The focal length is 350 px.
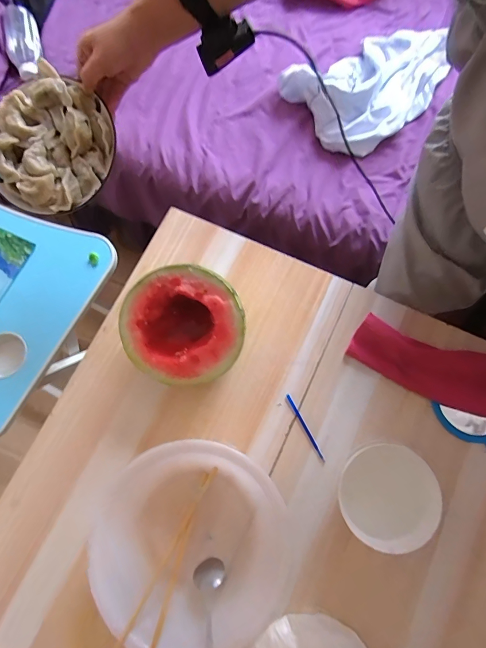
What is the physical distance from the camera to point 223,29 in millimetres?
407

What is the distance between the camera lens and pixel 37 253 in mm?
626

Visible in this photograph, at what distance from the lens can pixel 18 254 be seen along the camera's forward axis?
24.67 inches

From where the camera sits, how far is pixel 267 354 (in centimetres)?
56.3

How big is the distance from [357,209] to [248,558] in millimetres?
623

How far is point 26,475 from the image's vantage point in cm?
52.8

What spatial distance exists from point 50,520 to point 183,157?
0.69 metres

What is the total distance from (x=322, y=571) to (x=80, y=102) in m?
0.70

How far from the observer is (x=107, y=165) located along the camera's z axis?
46.2 centimetres

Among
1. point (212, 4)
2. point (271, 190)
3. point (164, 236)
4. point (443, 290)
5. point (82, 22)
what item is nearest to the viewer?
point (212, 4)

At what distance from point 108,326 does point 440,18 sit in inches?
38.90

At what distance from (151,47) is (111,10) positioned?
0.61m

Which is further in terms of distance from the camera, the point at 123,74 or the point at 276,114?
the point at 276,114

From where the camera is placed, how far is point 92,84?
1.442ft

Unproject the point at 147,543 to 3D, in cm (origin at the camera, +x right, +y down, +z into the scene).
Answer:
(-12.8, 29.3, 47.5)

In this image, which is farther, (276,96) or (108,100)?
(276,96)

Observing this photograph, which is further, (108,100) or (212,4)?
(108,100)

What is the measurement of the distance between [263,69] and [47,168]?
1.879 feet

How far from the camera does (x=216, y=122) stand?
0.75 m

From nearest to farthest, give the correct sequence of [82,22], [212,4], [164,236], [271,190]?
[212,4] → [164,236] → [271,190] → [82,22]

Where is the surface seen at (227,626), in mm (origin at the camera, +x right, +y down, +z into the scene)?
(-18, 361, 424)

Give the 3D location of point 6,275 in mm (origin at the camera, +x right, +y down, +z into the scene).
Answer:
(-413, -85, 620)

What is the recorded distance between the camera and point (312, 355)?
558mm
